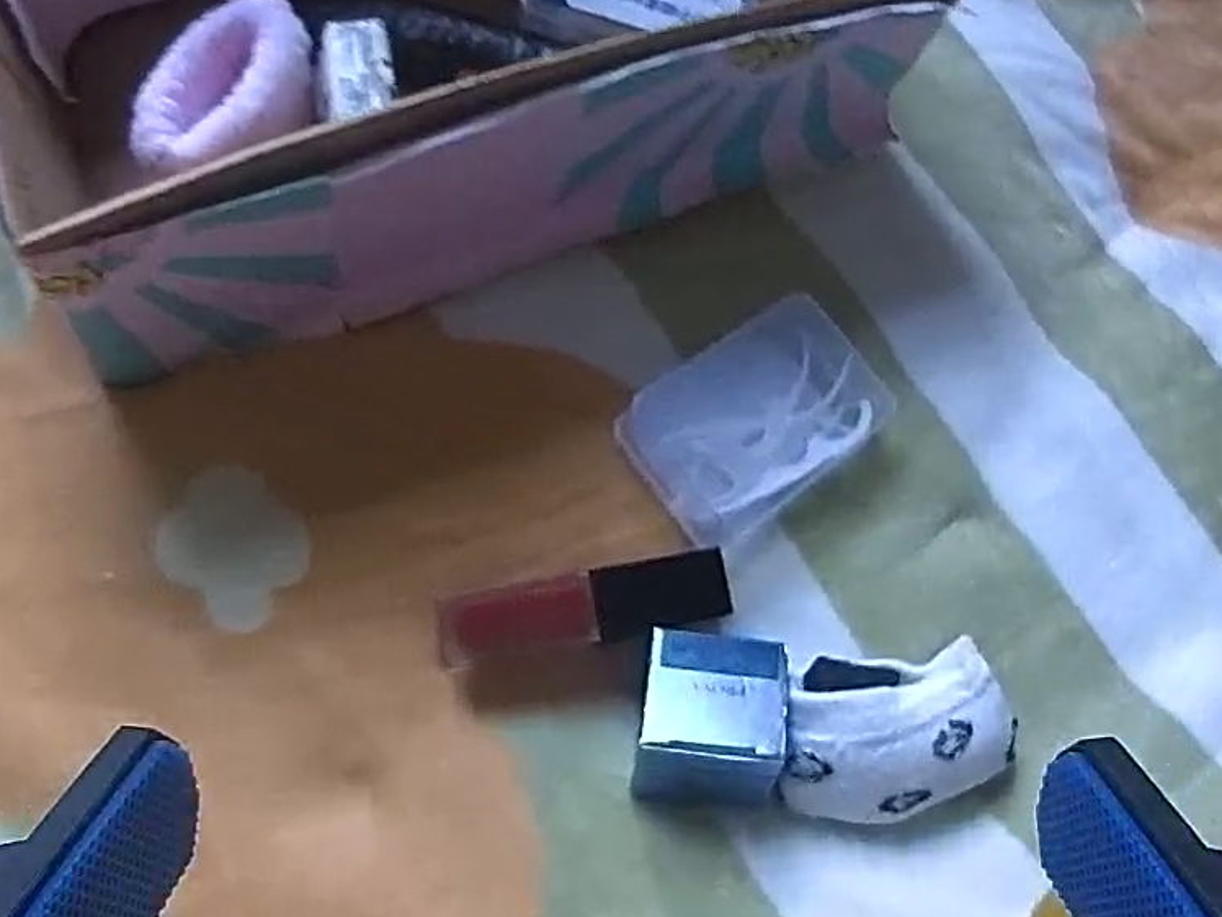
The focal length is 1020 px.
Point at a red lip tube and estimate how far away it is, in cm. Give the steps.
Location: (570, 610)
Edge pixels: (438, 632), (727, 584)
Size in pixels = sqrt((727 - 438)^2 + (632 - 584)^2) = 293 px
Real size ≈ 7.6 cm
Distance from the camera = focal length * real size / size in pixels = 1020 * 7.6 / 293 = 26.5 cm
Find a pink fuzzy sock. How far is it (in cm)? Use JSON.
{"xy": [234, 79], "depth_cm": 27.7}
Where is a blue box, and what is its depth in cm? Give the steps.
Location: (706, 721)
Edge pixels: (704, 801), (723, 637)
Size in pixels = sqrt((723 - 704)^2 + (801 - 637)^2) = 165 px
Real size ≈ 4.1 cm
Distance from the camera = focal length * real size / size in pixels = 1020 * 4.1 / 165 = 25.3 cm
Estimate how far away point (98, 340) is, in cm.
24.1
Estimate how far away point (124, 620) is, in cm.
24.1
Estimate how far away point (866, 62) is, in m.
0.294
